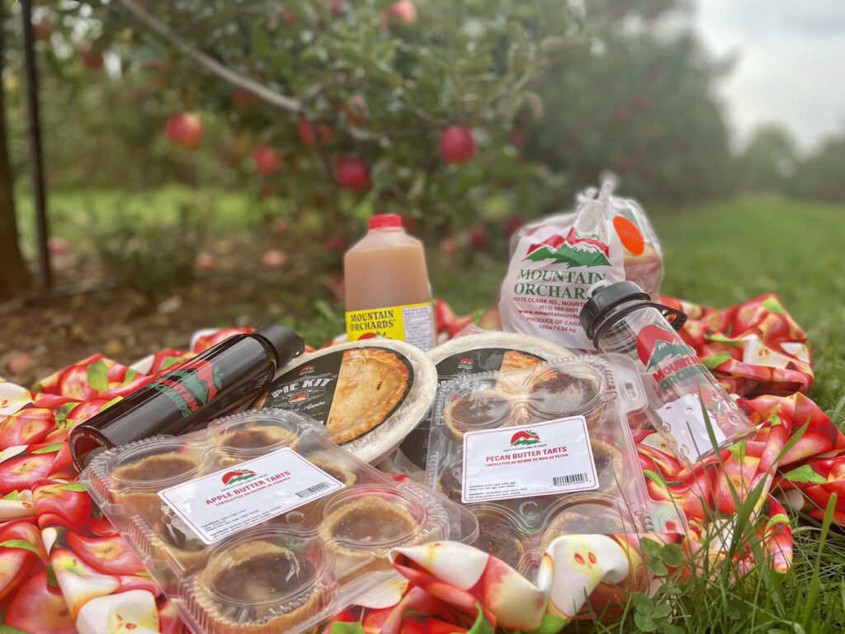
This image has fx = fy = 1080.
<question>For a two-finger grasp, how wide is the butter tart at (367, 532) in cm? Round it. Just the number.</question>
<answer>8</answer>
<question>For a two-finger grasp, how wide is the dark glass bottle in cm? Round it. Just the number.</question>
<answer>6</answer>
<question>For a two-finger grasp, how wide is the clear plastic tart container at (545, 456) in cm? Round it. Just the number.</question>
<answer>18</answer>
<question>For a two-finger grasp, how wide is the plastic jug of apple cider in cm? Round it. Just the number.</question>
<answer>9</answer>
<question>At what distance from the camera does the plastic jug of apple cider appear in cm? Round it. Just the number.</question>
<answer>113</answer>
